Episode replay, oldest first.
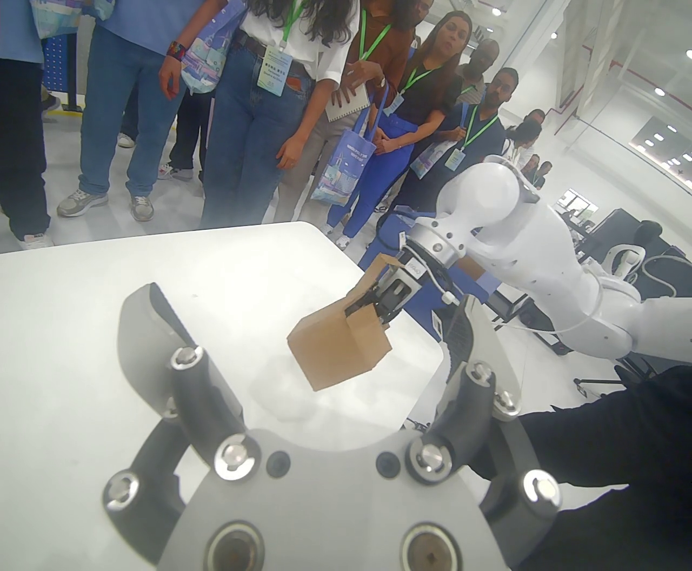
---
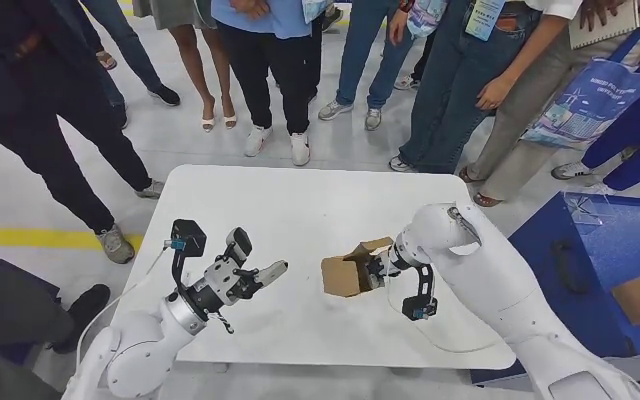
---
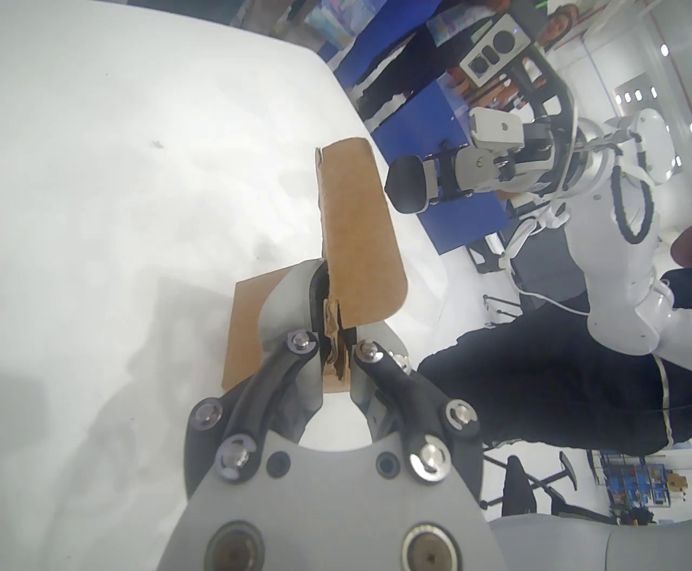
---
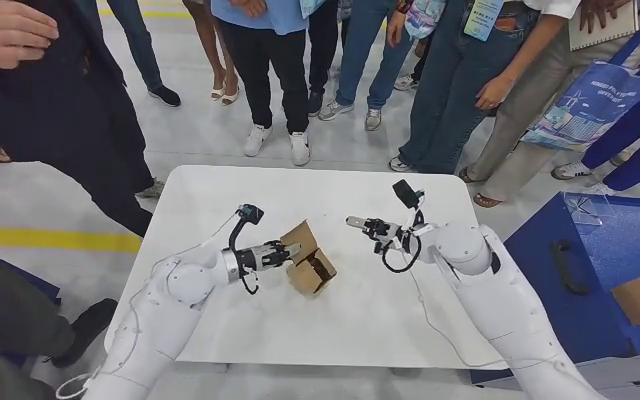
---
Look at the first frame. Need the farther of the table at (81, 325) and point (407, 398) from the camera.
In terms of distance to the camera, between the table at (81, 325) and point (407, 398) the larger belongs to point (407, 398).
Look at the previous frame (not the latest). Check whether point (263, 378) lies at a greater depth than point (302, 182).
no
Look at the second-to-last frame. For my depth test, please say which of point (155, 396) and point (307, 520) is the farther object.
Ranking point (155, 396) and point (307, 520) by depth, the farther comes out as point (155, 396).
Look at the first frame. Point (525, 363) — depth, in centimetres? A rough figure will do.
Point (525, 363) sits 230 cm from the camera.
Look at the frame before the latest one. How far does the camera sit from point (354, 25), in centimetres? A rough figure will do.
The estimated depth of point (354, 25) from the camera is 92 cm.
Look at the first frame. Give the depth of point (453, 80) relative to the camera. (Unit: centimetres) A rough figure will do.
The z-distance from the camera to point (453, 80) is 143 cm.
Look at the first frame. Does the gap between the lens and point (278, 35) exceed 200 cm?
no
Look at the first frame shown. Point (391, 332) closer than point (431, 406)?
yes
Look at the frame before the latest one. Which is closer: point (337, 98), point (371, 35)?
Weighing point (337, 98) against point (371, 35) for camera distance, the nearer is point (337, 98).
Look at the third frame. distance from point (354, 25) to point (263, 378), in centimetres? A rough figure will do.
Taking depth into account, point (354, 25) and point (263, 378) are 131 cm apart.
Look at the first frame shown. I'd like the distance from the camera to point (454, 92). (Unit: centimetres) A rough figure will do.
Along the camera's viewing axis, point (454, 92) is 148 cm out.
